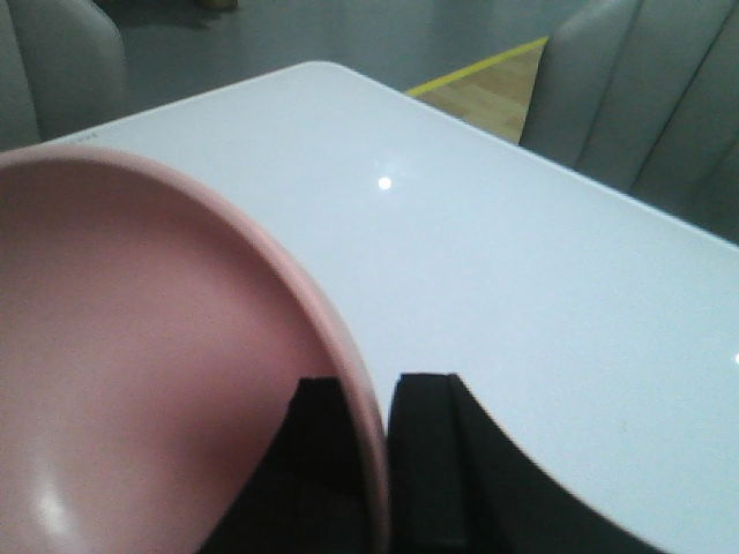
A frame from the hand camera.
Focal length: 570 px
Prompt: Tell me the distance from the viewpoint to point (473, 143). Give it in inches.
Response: About 27.9 in

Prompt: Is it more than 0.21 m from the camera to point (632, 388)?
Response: Yep

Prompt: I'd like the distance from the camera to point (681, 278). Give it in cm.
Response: About 54.9 cm

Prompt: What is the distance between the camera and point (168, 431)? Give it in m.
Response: About 0.157 m

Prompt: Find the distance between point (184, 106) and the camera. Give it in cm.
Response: About 70.2 cm

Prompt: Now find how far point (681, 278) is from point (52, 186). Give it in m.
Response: About 0.565 m

